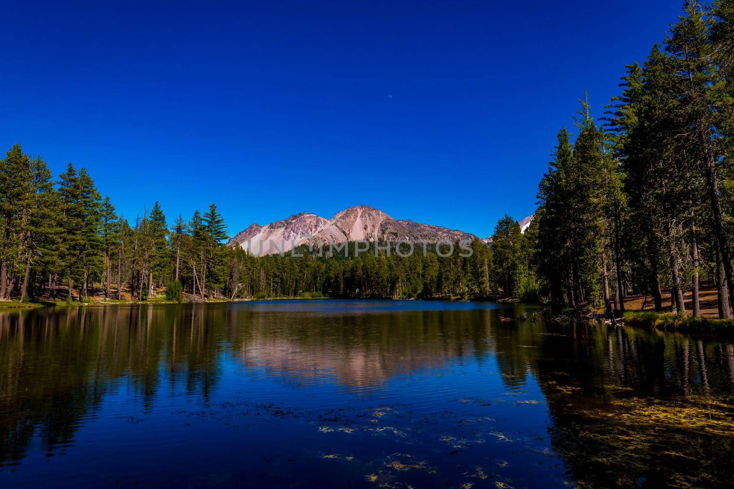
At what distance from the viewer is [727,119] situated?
24.5 m

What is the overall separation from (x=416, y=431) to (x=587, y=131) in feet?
152

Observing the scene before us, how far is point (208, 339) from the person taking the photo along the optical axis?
3165 centimetres

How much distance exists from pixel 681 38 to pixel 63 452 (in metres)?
36.6

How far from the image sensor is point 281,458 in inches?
377

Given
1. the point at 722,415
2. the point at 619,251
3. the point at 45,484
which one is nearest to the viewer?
the point at 45,484

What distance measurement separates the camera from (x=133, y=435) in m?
10.9

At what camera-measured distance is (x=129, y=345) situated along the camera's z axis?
2695 cm

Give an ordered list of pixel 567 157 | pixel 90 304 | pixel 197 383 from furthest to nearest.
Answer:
pixel 90 304
pixel 567 157
pixel 197 383

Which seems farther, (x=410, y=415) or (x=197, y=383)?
(x=197, y=383)

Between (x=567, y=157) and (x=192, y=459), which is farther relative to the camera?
(x=567, y=157)

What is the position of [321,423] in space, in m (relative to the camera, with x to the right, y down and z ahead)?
(-1.33, 5.23, 12.14)

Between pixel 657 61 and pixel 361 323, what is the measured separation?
37682 mm

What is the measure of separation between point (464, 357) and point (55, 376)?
1978 cm

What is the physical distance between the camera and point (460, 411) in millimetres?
13522

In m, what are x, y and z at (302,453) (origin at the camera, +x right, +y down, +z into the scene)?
(-1.53, 4.96, 9.90)

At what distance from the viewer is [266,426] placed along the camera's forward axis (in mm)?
11906

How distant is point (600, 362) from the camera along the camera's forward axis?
21227 mm

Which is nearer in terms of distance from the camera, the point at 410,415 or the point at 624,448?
the point at 624,448

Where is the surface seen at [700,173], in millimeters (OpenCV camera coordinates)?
(19618, -4187, 25042)

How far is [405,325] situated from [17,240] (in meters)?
55.8

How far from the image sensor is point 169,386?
16.5m

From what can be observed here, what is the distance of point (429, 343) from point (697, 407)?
1816 cm
